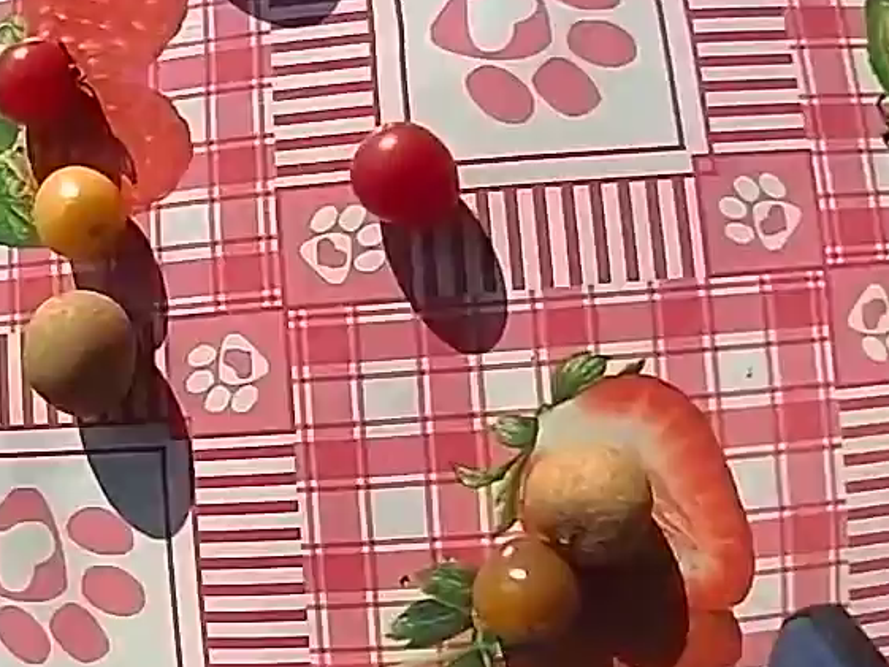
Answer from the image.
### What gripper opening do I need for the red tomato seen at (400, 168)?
2.3 centimetres

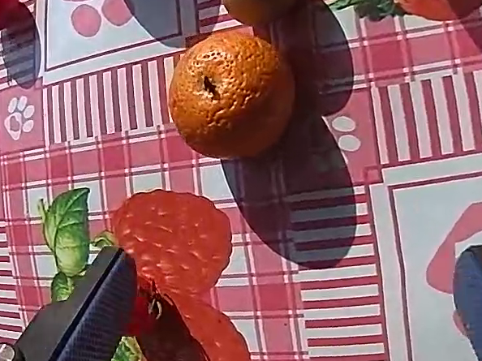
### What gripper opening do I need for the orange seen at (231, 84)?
3.5 centimetres

